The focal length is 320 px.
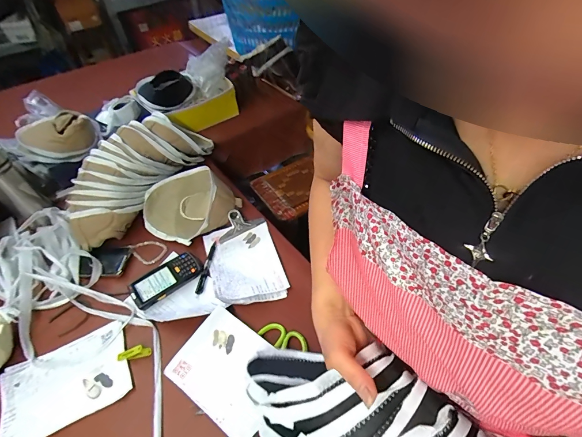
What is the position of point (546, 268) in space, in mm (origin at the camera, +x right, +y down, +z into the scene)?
(146, 29, 185)

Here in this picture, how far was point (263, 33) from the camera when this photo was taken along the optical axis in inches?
46.10

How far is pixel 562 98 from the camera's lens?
0.18 m

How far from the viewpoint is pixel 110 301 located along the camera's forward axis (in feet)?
2.19

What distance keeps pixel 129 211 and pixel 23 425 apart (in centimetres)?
43.0

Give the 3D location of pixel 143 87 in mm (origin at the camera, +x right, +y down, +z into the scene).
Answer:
(-450, -401, 986)

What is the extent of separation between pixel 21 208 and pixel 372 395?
36.20 inches

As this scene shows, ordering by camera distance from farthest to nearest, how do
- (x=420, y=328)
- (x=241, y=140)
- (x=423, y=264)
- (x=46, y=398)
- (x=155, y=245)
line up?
(x=241, y=140) > (x=155, y=245) > (x=46, y=398) > (x=420, y=328) > (x=423, y=264)

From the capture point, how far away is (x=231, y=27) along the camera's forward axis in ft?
3.99

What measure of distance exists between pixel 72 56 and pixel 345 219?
2133 millimetres

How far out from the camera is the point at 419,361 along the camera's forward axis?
347 mm

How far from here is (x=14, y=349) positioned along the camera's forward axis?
61.2cm

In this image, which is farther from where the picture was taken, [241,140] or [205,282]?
[241,140]

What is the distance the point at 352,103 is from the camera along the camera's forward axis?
9.88 inches

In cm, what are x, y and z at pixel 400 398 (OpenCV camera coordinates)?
(11.3, 18.6, 33.3)

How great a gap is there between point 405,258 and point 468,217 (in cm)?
6.1

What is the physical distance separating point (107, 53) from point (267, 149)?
4.551ft

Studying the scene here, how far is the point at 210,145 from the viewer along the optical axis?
963 millimetres

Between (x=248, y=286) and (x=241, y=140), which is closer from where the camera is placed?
(x=248, y=286)

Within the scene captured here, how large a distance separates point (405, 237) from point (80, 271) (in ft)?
2.35

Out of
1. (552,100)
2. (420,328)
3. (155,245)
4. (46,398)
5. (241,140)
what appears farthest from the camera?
(241,140)

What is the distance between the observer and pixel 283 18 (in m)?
1.15

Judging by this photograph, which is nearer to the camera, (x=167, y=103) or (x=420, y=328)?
(x=420, y=328)
